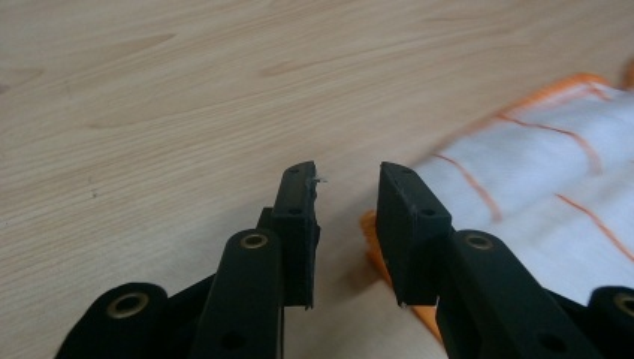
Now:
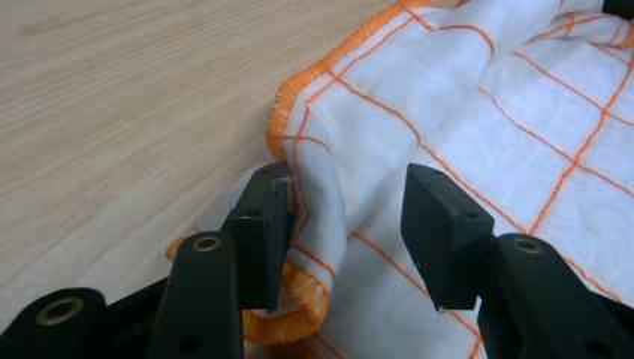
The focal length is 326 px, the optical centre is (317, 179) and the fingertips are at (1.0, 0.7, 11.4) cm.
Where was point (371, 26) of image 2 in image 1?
[547, 90]
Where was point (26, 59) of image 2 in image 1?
[265, 94]
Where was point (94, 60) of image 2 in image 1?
[312, 100]
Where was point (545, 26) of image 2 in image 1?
out of view
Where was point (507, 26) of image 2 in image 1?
out of view
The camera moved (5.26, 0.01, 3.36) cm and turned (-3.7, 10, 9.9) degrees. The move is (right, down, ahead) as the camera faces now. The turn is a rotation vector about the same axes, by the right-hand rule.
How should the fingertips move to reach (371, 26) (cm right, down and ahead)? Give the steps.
Same point in image 1: (547, 90)
Lens distortion: small
Corrected for the turn = (547, 90) rotated by (3.7, -10, -9.9) degrees = (456, 46)
Disparity in x = 456 - 371 = 85 px
Pixels from centre = 456 - 317 = 139 px
Depth = (focal length * move right - pixels from centre * move ahead) / disparity = (326 * 5.26 - 139 * 3.36) / 85 = (1714.76 - 467.04) / 85 = 1247.72 / 85 = 14.7 cm
Right of the camera = (x - centre x) * depth / focal length = (371 - 317) * 14.7 / 326 = 2.4 cm
Down from the camera = (y - centre y) * depth / focal length = (26 - 179) * 14.7 / 326 = -6.9 cm
Offset = (right, down, depth) - fingertips = (2.4, -6.9, 14.7) - (1.0, 0.7, 11.4) = (1.4, -7.6, 3.3) cm
Between the fingers? no
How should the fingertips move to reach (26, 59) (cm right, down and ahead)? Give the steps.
Same point in image 1: (265, 94)
Lens distortion: small
Corrected for the turn = (265, 94) rotated by (3.7, -10, -9.9) degrees = (186, 82)
Disparity in x = 186 - 26 = 160 px
Pixels from centre = 186 - 317 = -131 px
Depth = (focal length * move right - pixels from centre * move ahead) / disparity = (326 * 5.26 - (-131) * 3.36) / 160 = (1714.76 - (-440.16)) / 160 = 2154.92 / 160 = 13.5 cm
Right of the camera ~ -12.2 cm
Down from the camera ~ -5.0 cm
Offset = (right, down, depth) - fingertips = (-12.2, -5.0, 13.5) - (1.0, 0.7, 11.4) = (-13.2, -5.7, 2.1) cm
Between the fingers? no
